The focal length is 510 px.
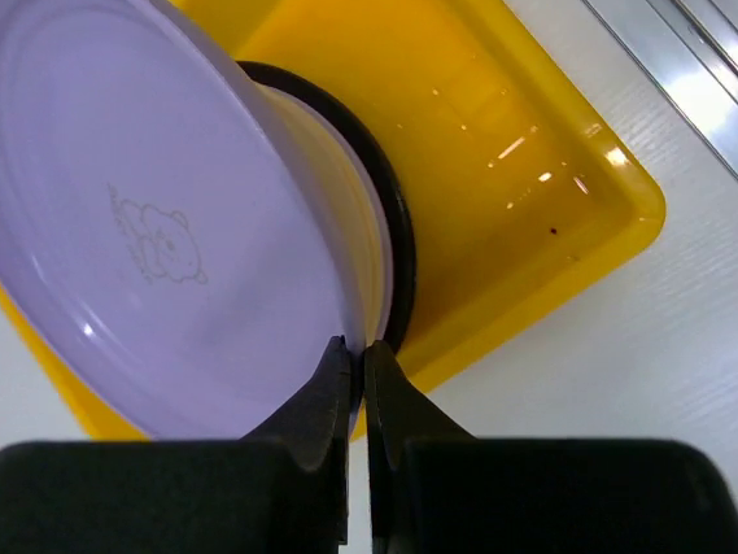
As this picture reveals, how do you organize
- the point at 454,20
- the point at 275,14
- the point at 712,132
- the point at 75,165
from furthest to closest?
the point at 275,14
the point at 454,20
the point at 712,132
the point at 75,165

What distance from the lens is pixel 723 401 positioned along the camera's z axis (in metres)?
0.258

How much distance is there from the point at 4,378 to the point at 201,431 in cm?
37.7

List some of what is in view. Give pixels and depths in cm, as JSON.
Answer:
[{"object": "purple plate", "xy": [140, 218], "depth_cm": 19.6}]

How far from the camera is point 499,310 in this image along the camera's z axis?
24.9cm

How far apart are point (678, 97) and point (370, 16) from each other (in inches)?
6.58

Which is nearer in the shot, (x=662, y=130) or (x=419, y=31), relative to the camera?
(x=662, y=130)

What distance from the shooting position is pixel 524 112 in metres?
0.267

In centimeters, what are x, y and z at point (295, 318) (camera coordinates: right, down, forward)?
(-2.5, 1.4, 16.9)

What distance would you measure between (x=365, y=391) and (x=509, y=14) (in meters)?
0.180

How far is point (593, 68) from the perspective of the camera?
0.253 metres

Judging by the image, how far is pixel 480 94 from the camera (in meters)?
0.274

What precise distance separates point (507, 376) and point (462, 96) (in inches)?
6.33

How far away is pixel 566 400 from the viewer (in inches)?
11.31

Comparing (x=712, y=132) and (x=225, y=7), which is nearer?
(x=712, y=132)

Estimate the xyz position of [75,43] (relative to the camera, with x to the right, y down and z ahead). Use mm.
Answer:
(-93, -74, 160)

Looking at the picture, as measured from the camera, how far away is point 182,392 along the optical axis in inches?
8.80

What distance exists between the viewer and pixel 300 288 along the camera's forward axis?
0.530ft
